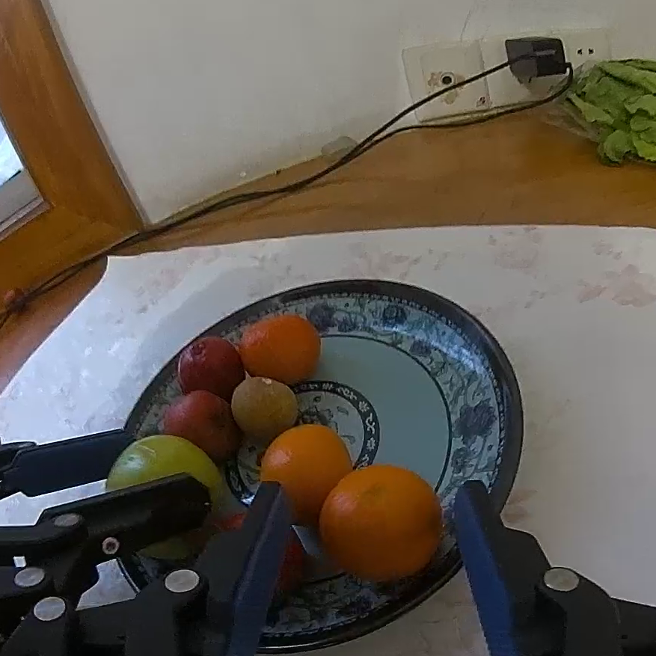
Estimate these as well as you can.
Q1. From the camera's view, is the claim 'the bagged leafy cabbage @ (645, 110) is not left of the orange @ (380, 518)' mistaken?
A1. no

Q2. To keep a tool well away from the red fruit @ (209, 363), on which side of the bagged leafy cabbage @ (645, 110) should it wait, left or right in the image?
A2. right

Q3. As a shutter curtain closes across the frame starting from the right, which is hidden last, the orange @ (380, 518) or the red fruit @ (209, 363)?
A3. the red fruit

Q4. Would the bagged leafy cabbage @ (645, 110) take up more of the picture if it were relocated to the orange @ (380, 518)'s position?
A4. yes

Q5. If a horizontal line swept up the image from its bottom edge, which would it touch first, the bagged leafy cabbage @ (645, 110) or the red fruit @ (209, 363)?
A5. the red fruit

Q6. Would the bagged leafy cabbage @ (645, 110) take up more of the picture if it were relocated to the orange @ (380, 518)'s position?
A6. yes

